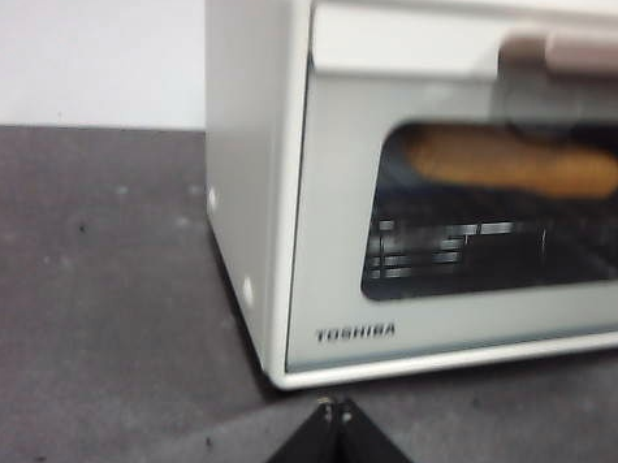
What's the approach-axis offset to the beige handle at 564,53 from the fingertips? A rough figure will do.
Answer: approx. 12 centimeters
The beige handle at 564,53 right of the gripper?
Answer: yes
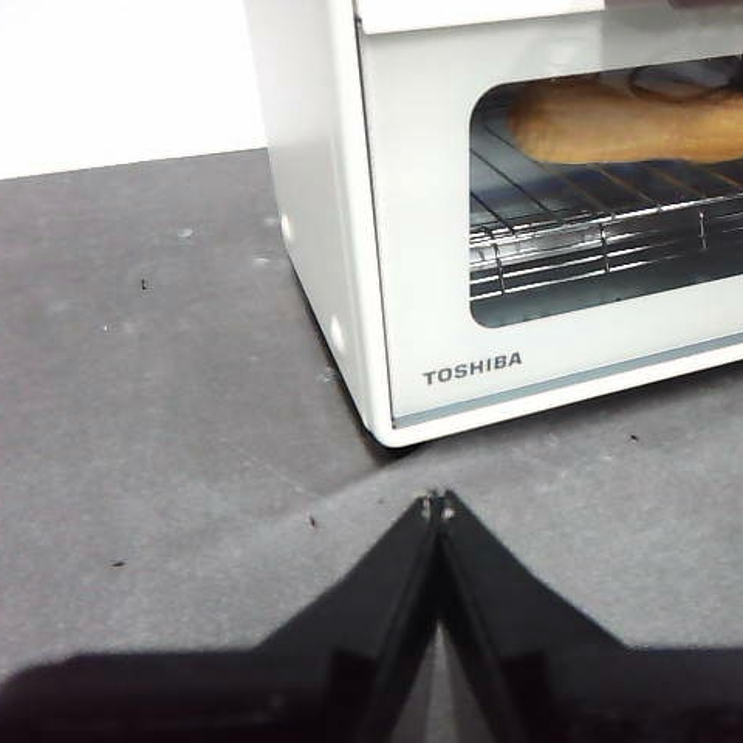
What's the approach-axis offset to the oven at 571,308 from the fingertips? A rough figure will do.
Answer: approx. 16 centimeters
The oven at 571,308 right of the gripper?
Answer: yes
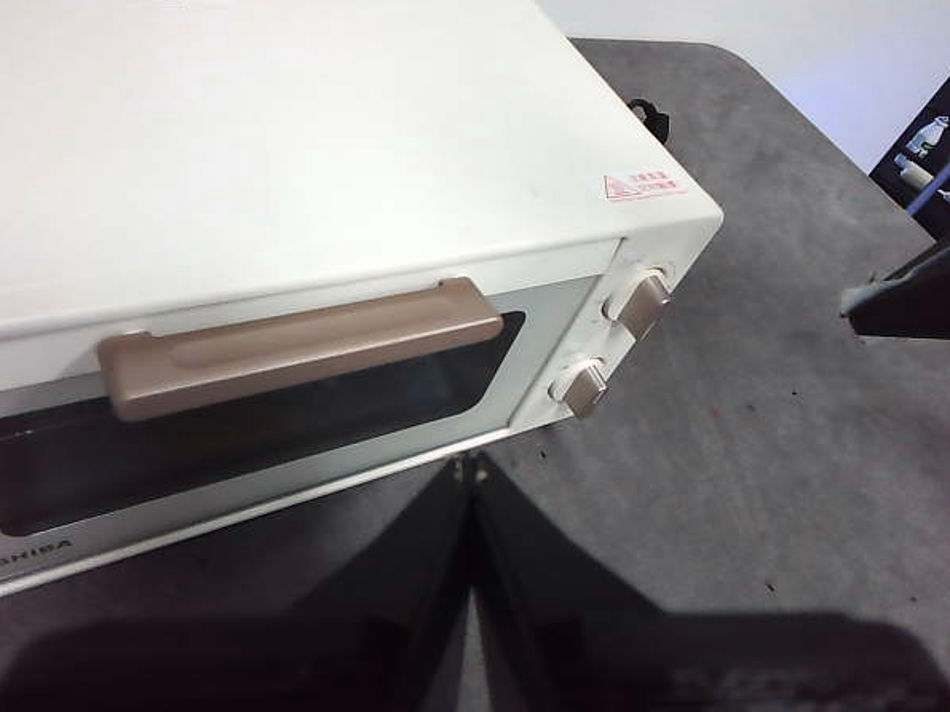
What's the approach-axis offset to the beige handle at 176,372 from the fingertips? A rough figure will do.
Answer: approx. 10 centimeters
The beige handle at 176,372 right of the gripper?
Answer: no
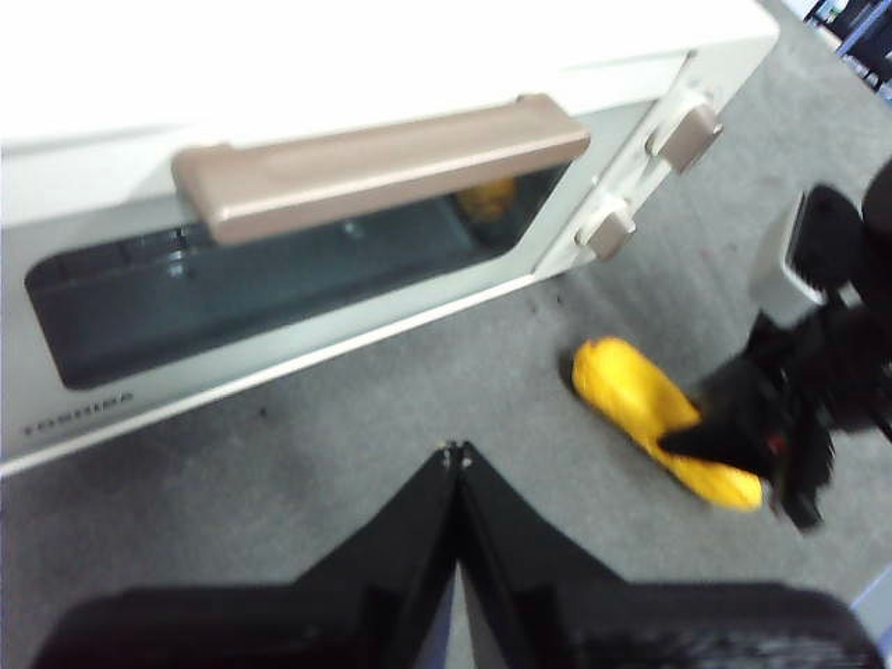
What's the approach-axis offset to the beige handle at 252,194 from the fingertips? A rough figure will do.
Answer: approx. 6 centimeters
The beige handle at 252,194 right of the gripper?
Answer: no
